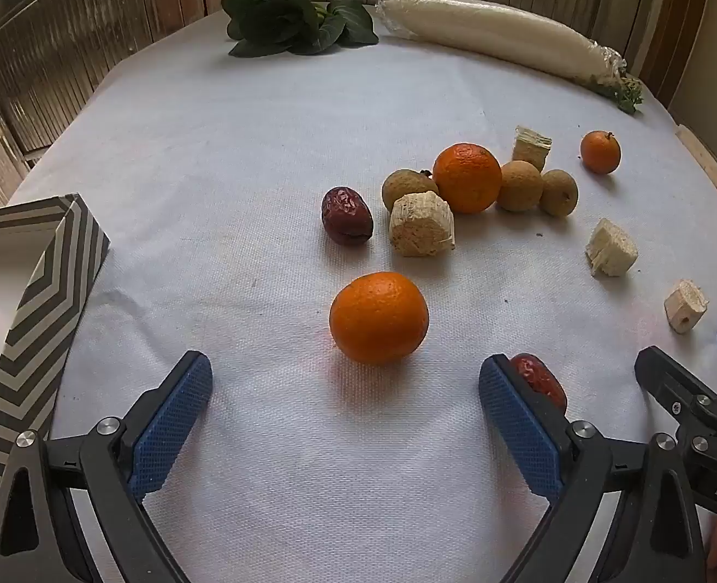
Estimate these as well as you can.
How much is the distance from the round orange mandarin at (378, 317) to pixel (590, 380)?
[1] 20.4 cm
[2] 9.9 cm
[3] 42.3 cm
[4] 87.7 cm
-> 2
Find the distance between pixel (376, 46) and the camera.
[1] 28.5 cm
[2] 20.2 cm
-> 1
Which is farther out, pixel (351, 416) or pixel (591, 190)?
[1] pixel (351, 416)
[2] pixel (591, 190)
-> 2
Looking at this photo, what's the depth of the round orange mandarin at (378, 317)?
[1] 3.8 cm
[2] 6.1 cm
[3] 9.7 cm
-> 3
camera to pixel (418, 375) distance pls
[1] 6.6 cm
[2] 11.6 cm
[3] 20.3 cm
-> 2
